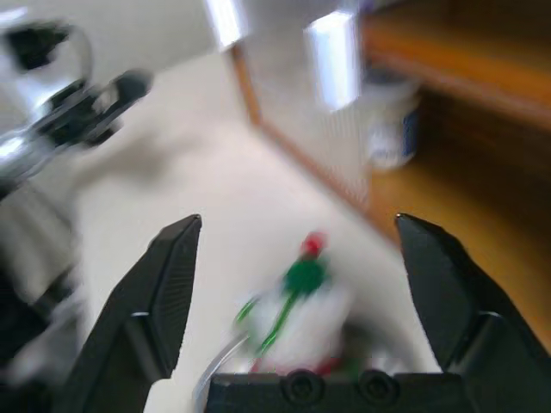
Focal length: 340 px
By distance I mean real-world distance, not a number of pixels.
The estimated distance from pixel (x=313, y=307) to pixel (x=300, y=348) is 23 millimeters.
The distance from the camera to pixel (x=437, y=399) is 61 millimeters.
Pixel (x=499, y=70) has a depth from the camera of 153 millimeters.
